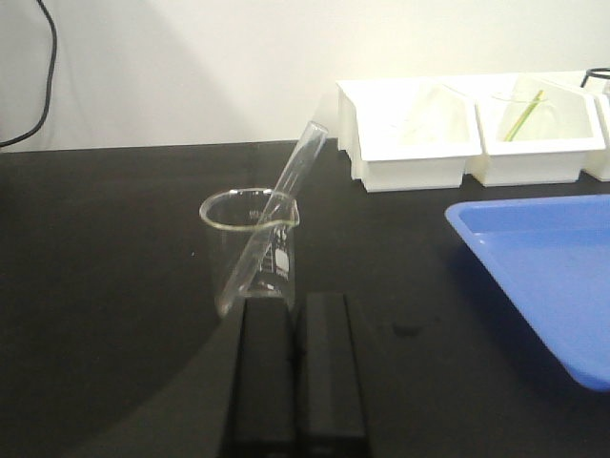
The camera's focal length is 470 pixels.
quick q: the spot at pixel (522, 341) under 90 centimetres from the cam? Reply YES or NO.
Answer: YES.
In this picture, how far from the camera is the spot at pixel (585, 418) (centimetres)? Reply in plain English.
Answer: From the viewpoint of this photo, the spot at pixel (585, 418) is 30.2 centimetres away.
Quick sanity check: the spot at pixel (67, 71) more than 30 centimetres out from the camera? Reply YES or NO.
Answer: YES.
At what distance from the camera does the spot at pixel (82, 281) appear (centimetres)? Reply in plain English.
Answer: The spot at pixel (82, 281) appears at a camera distance of 46.0 centimetres.
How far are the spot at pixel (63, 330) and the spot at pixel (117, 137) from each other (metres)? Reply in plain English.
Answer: In the real scene, the spot at pixel (63, 330) and the spot at pixel (117, 137) are separated by 0.529 metres, point to point.
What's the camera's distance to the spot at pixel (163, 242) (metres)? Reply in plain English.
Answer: The z-distance from the camera to the spot at pixel (163, 242) is 0.529 metres.
